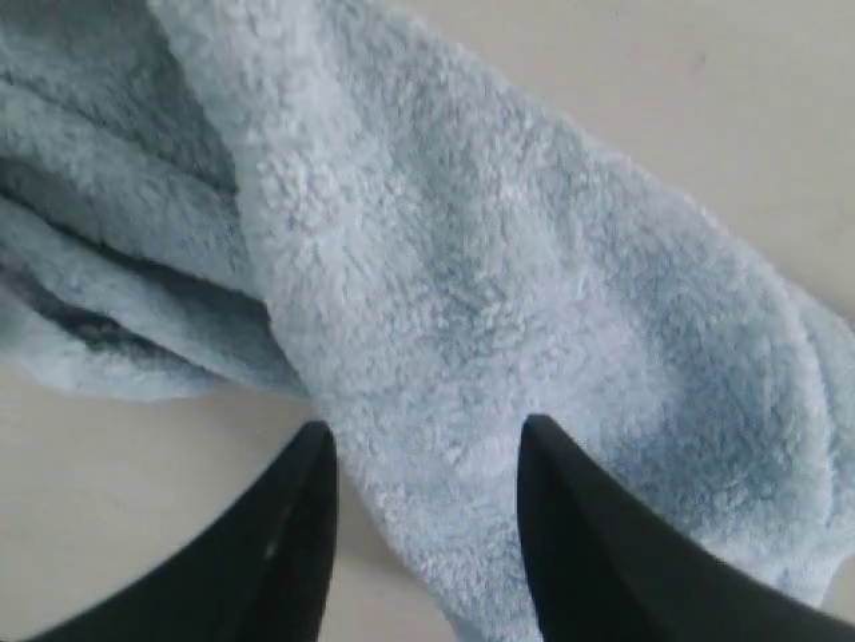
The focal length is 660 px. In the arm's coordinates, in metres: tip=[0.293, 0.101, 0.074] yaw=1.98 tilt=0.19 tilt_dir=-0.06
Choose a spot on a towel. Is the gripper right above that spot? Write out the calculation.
Towel: pixel (298, 197)
Spot straight below the gripper: (434, 364)
Gap right in the picture ≈ -0.030 m
Gap up in the picture ≈ 0.037 m
Picture right, in the arm's axes = (cos(yaw), sin(yaw)) = (cos(1.98), sin(1.98)) = (-0.398, 0.917)
Picture up, in the arm's axes = (-sin(yaw), cos(yaw)) = (-0.917, -0.398)
Move = gap right · picture right + gap up · picture up = -0.030 · (-0.398, 0.917) + 0.037 · (-0.917, -0.398) = (-0.022, -0.042) m
New position = tip + move = (0.293, 0.101) + (-0.022, -0.042) = (0.271, 0.059) m
Length of the move = √((-0.022)² + (-0.042)²) = 0.047 m
Lined up (within 0.02 m)? 0.047 ≥ 0.02, so no
